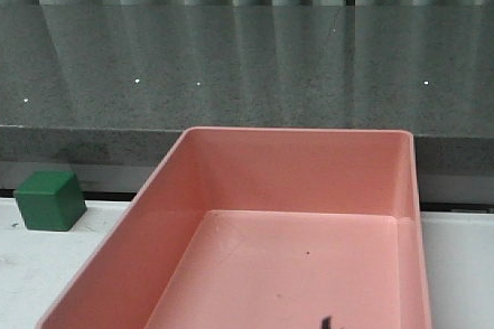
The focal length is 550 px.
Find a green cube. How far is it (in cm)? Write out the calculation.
Position in the image: (49, 198)
Endpoints: (40, 171), (60, 231)
Size in the image = √((60 - 40)² + (231 - 171)²) = 63 px
Real size ≈ 7.2 cm
Distance from the camera = focal length · real size / size in the image = 550 · 7.2 / 63 = 62.9 cm
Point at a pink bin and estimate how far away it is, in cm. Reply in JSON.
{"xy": [261, 232], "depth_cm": 60.2}
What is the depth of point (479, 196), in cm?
63.1
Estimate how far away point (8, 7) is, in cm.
109.1
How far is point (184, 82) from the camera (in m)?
0.737
